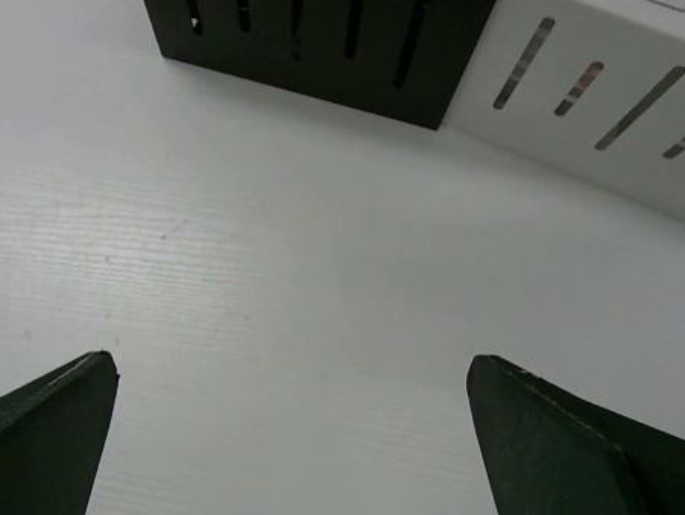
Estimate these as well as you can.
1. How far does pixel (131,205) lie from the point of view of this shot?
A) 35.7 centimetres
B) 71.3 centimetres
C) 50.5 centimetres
A)
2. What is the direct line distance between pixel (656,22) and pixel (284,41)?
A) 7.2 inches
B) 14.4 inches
A)
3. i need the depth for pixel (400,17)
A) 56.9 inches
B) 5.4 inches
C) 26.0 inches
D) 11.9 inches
D)
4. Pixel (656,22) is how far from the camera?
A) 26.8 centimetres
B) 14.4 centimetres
A)
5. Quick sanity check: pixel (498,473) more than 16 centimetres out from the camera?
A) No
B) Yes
A)
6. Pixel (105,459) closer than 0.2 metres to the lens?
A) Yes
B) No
B)
